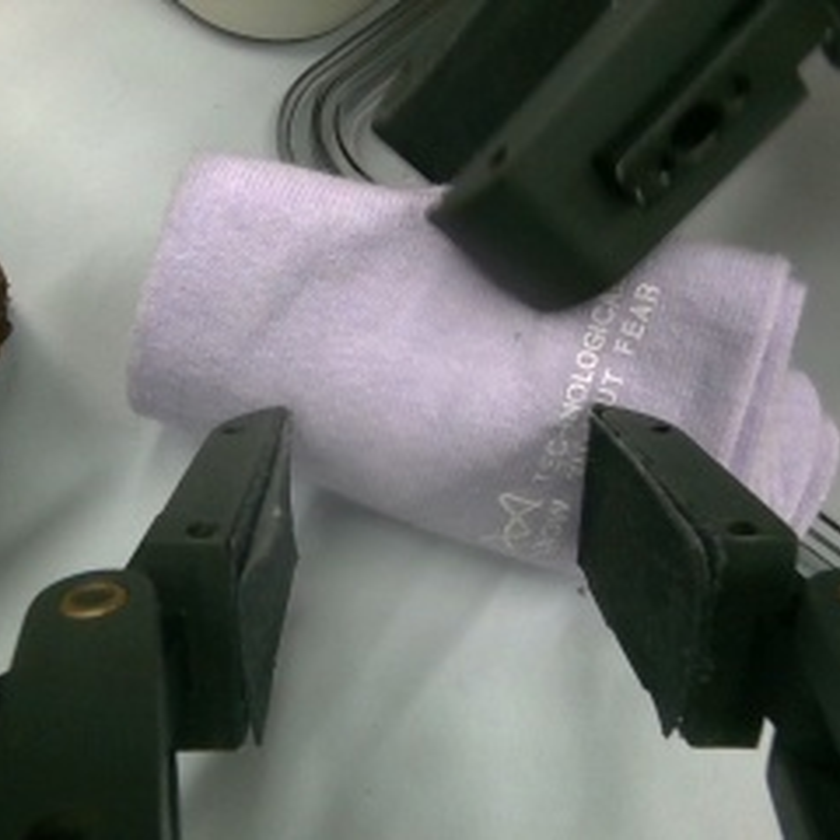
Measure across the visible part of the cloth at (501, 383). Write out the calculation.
Physical span ~ 9.0 cm
Edge pixels: (142, 316), (837, 446)
Apparent span = sqrt((837 - 142)**2 + (446 - 316)**2) = 707 px
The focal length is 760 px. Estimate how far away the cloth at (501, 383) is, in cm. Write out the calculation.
Depth = focal length * physical span / apparent span = 760 * 9.0 / 707 = 9.7 cm
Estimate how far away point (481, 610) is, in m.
0.119
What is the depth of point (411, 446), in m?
0.103
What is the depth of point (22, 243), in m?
0.135
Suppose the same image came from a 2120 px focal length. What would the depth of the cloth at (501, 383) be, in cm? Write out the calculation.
Depth = focal length * physical span / apparent span = 2120 * 9.0 / 707 = 27.0 cm
